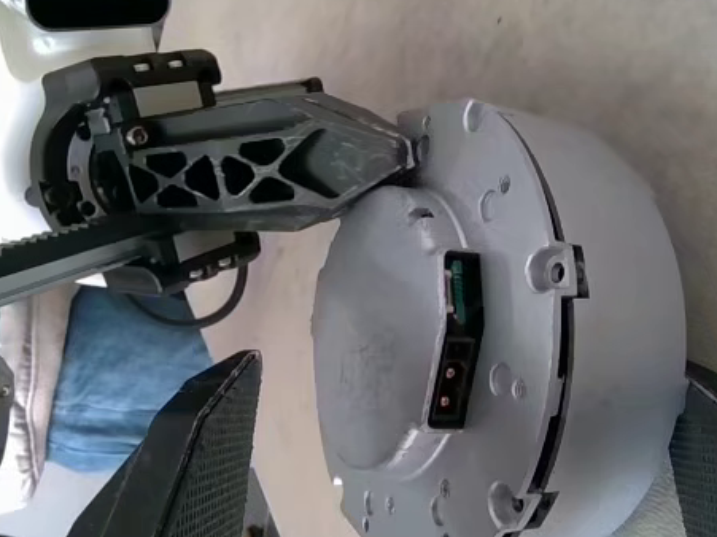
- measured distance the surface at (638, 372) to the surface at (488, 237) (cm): 2.7
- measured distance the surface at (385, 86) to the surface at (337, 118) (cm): 10.2
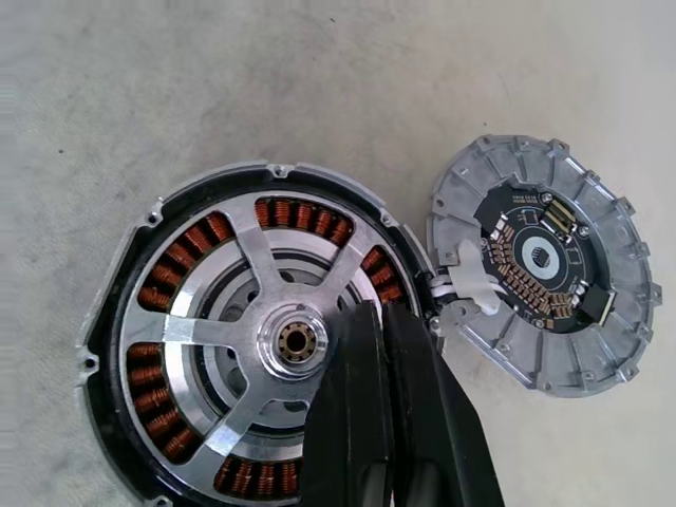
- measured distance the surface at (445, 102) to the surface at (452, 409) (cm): 15.2
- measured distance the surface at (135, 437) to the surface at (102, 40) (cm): 11.9
